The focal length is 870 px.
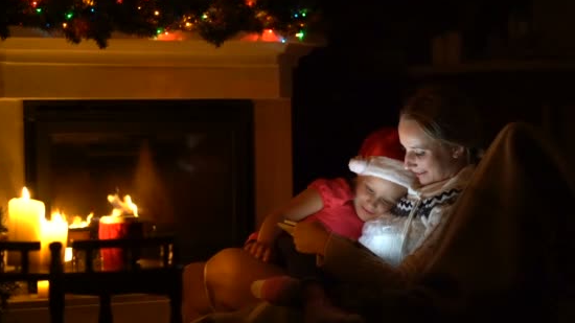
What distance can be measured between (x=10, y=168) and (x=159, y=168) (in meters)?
0.50

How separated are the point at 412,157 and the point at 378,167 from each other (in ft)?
0.53

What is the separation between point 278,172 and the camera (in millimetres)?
3090

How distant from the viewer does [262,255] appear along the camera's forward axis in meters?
2.31

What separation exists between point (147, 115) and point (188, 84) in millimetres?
177

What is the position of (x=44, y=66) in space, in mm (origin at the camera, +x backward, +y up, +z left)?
(-2841, 312, 797)

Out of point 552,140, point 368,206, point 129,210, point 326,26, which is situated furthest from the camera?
point 326,26

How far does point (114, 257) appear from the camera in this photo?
8.77 ft

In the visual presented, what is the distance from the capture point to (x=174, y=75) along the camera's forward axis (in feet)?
9.66

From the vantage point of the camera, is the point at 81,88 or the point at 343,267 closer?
the point at 343,267

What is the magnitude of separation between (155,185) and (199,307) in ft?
2.49

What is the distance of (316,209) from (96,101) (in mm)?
932

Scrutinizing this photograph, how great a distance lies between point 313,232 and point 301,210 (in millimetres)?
352

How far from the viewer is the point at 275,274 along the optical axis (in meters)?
2.23

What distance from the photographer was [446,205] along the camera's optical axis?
204 cm

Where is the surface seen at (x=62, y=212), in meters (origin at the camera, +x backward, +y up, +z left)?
(-2.94, -0.17, 0.77)

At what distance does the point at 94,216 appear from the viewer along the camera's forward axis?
2.97m

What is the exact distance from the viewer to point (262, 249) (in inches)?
91.5

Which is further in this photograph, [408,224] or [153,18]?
[153,18]

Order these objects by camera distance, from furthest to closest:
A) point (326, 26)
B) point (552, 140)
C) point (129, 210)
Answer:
point (326, 26), point (129, 210), point (552, 140)

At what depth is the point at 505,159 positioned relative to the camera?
187 cm

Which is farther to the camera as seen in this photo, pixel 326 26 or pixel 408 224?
pixel 326 26

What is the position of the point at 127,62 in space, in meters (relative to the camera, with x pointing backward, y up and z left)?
(-2.90, 0.33, 0.54)
